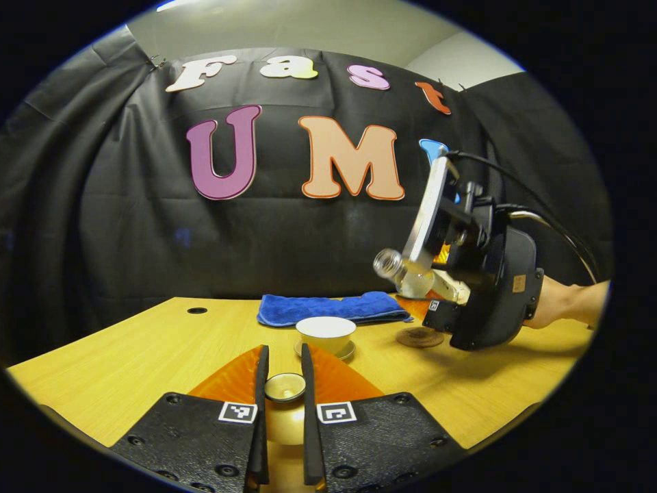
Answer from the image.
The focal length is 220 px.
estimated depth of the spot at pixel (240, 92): 0.543 meters
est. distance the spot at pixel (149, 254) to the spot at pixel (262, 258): 0.366 meters
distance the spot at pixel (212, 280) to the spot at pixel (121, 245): 0.329 meters
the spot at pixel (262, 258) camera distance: 0.601 meters
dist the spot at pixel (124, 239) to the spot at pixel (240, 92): 0.692 meters
